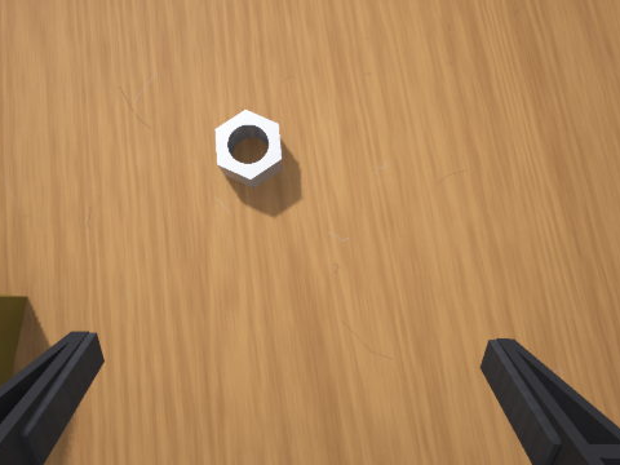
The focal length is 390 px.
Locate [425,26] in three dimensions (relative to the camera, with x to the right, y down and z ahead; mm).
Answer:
(53, -95, 184)

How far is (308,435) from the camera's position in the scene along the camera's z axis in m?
0.15

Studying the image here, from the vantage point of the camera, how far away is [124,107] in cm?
17.3

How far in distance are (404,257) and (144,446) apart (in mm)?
128

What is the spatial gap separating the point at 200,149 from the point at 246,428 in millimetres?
117

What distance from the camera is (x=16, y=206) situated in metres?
0.17

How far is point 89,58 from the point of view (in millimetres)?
177

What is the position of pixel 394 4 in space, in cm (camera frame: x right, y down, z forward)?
(3.9, -10.6, 18.5)

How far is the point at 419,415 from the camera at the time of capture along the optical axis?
15.6 centimetres

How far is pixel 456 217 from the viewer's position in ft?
0.56

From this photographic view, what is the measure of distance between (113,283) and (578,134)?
8.26 inches

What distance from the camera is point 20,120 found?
17.1cm

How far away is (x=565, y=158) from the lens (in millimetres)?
176

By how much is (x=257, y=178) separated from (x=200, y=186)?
27 mm
